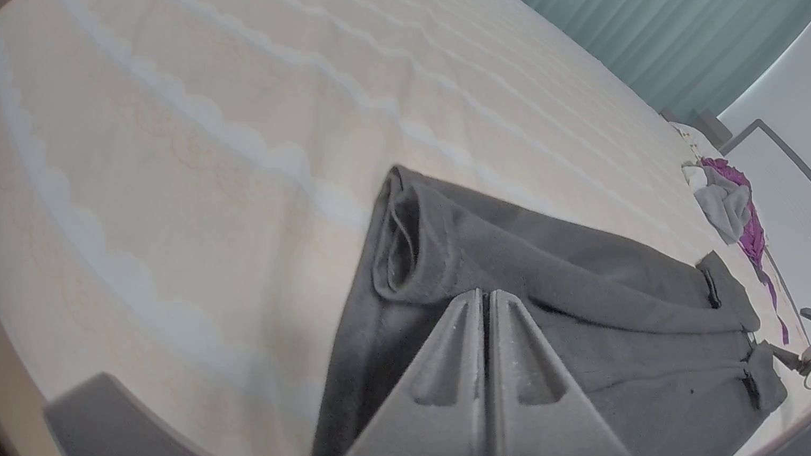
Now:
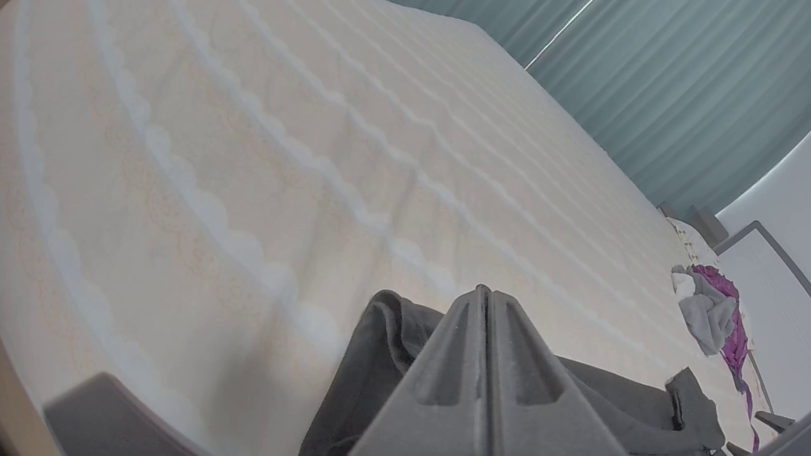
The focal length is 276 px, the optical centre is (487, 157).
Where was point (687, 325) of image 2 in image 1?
[705, 214]
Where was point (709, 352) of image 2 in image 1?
[729, 240]
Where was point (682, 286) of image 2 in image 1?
[694, 178]
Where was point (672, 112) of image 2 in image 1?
[663, 15]
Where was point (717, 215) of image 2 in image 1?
[719, 116]
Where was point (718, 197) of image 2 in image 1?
[719, 98]
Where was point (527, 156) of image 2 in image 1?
[522, 55]
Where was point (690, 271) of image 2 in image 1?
[700, 164]
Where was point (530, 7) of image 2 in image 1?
out of view
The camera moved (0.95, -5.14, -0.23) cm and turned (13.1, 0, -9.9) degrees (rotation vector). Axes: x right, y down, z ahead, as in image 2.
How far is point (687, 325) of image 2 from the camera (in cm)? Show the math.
Match in image 1: (705, 214)
Lens distortion: too large to triangulate
Depth ~ 49.5 cm
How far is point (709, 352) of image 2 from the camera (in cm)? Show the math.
Match in image 1: (729, 240)
Lens distortion: too large to triangulate
Depth ~ 45.6 cm
